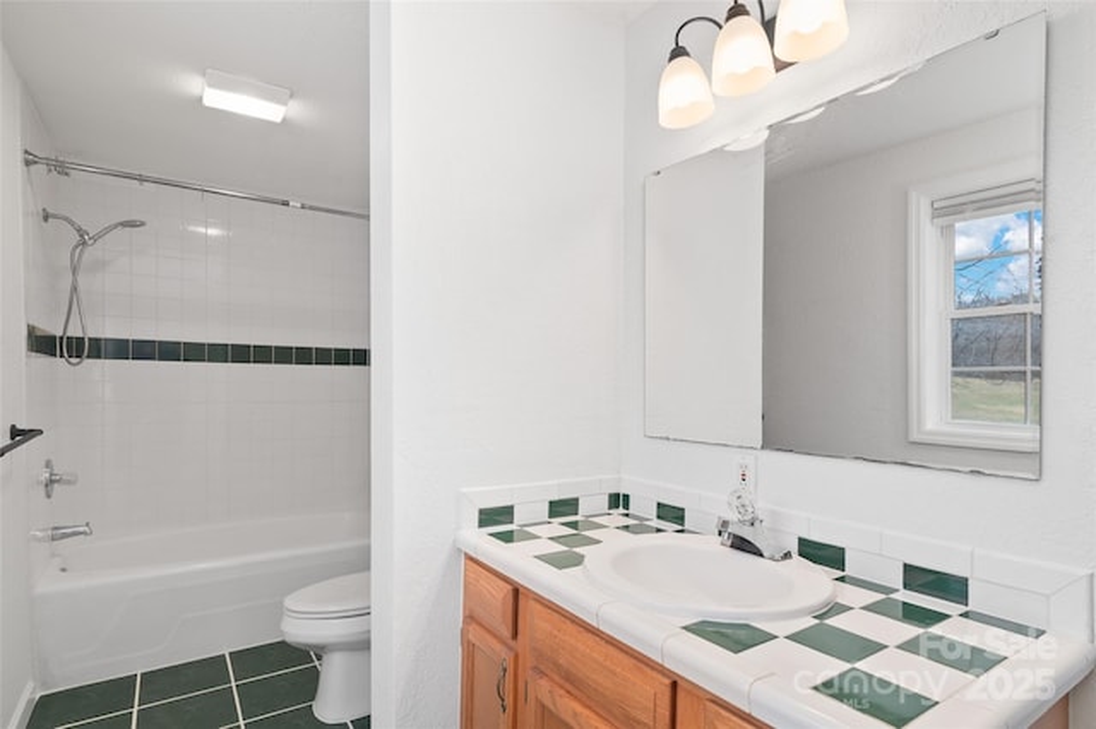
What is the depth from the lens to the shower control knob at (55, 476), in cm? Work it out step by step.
Edges: (43, 494), (76, 476)
True span parallel to the image plane ≈ 15.2 cm
Span in the image = √((76 - 43)² + (494 - 476)²) = 38 px
Focal length ≈ 600 px
Depth = focal length · true span / span in the image = 600 · 15.2 / 38 = 240.0 cm
